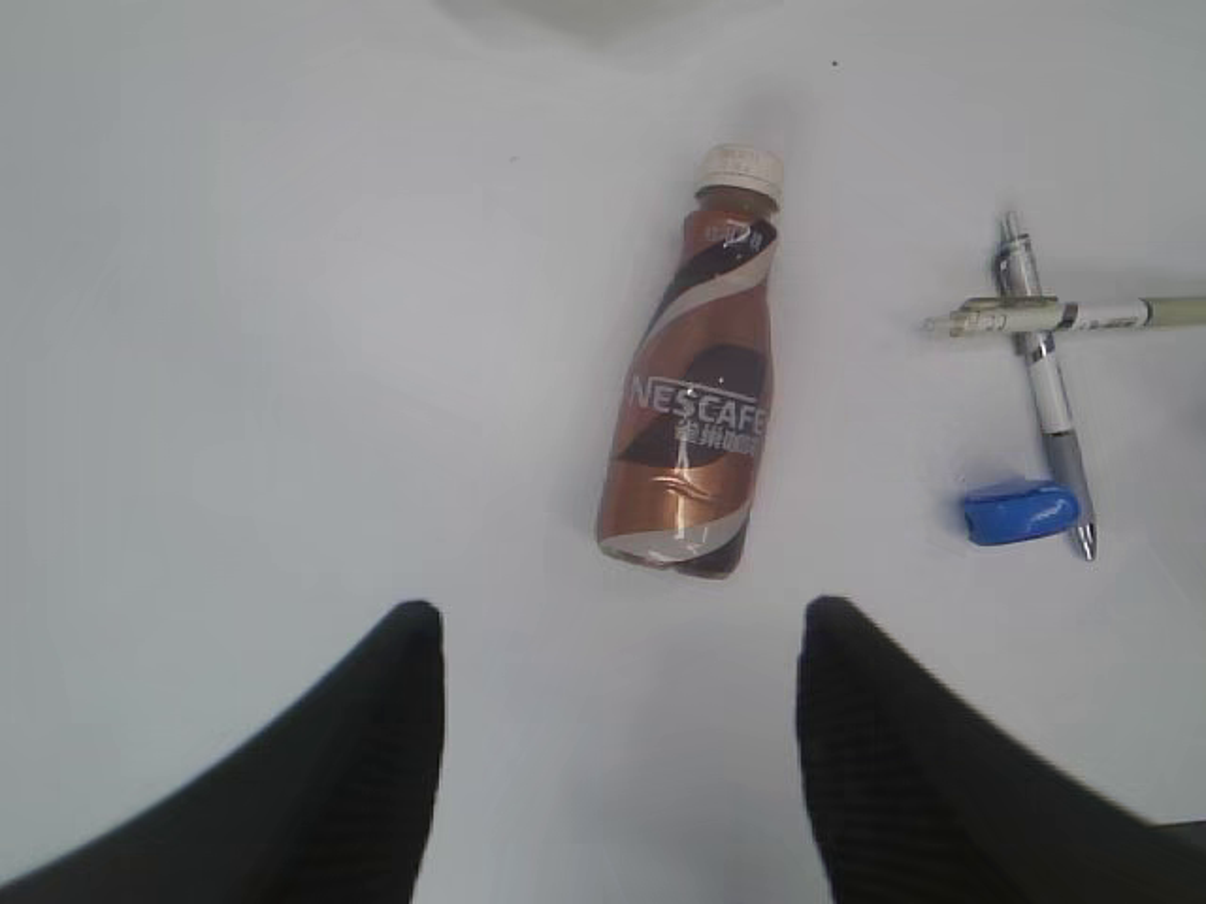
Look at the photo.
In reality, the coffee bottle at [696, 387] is 0.052 m wide.
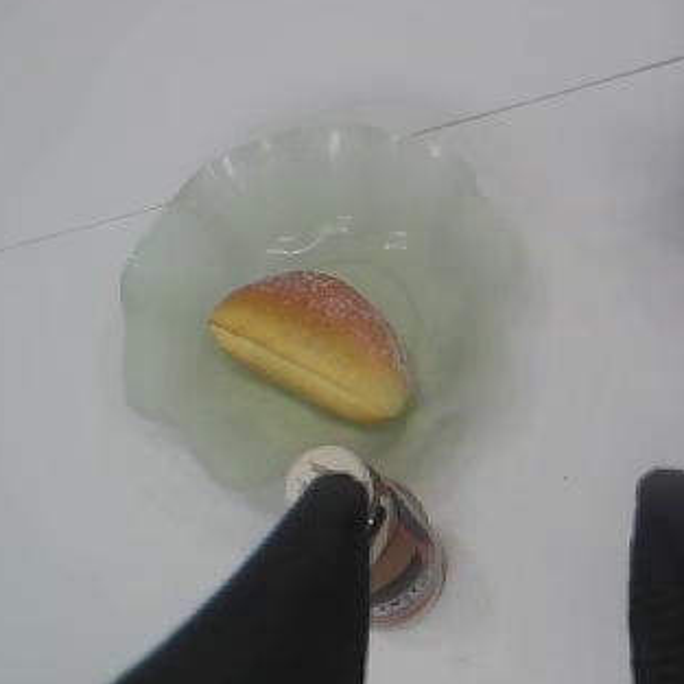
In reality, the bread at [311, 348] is 0.064 m wide.
